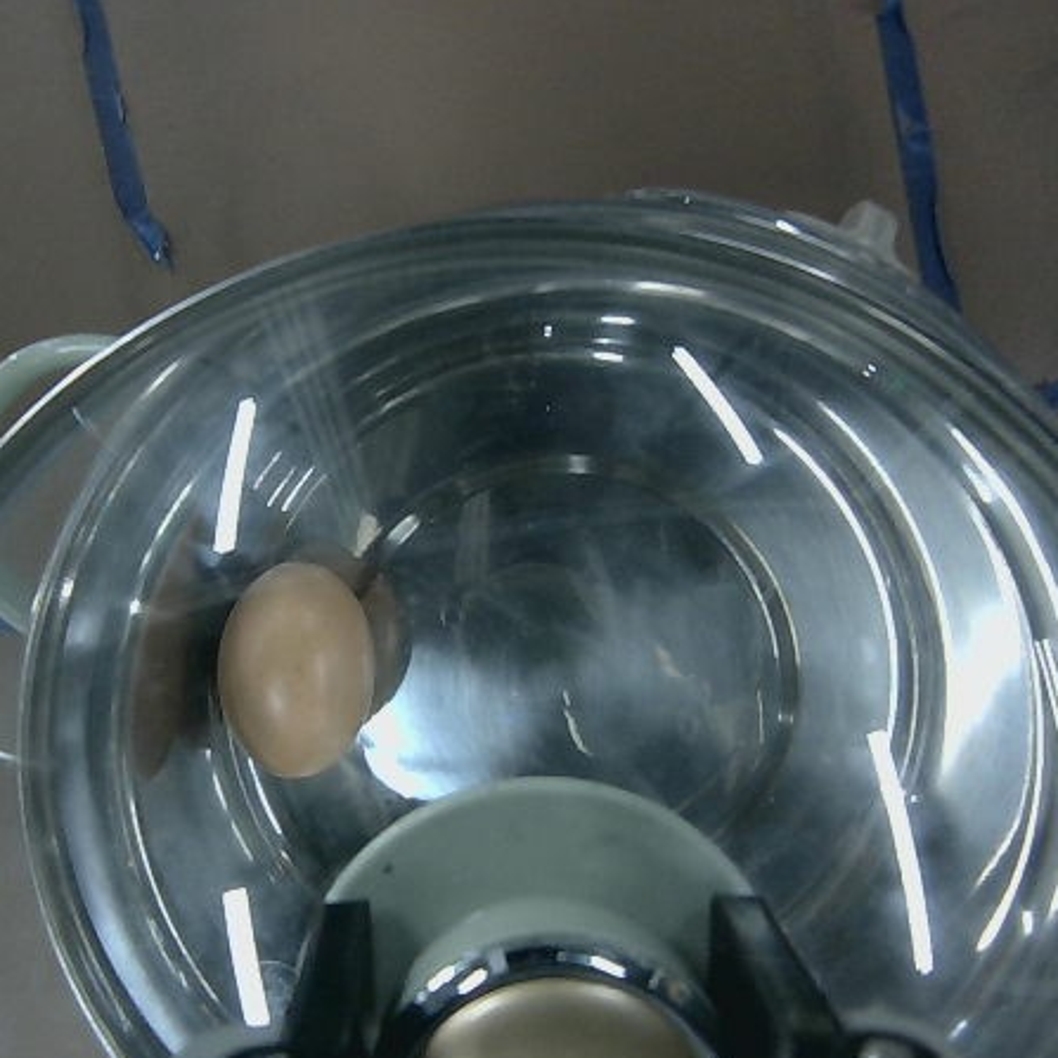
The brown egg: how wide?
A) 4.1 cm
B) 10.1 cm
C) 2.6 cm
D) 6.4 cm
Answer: A)
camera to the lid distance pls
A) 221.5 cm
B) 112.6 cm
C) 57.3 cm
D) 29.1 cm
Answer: D)
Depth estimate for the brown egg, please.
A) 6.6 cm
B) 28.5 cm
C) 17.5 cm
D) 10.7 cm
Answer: B)
